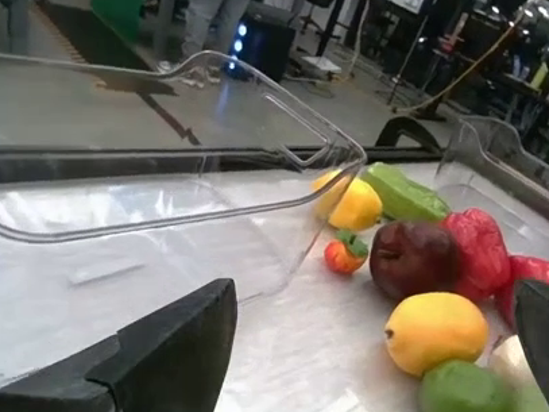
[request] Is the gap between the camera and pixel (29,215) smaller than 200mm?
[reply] no
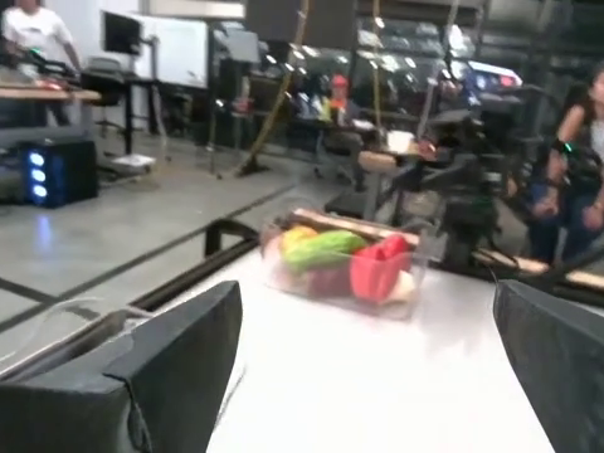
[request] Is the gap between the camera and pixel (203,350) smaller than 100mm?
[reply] yes
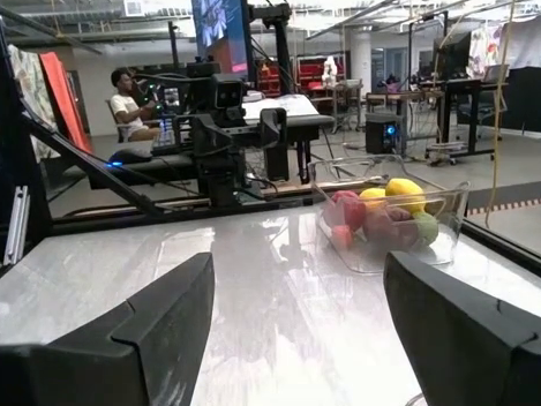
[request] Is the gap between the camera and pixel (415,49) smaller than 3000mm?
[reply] no
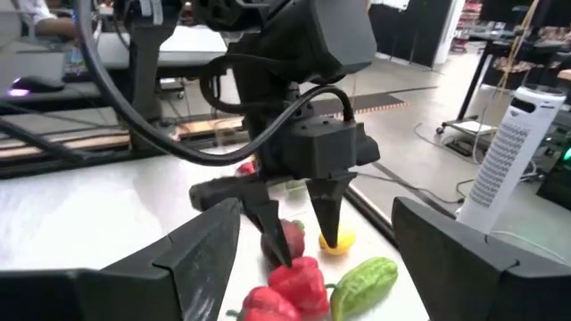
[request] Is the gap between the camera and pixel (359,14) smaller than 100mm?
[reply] no
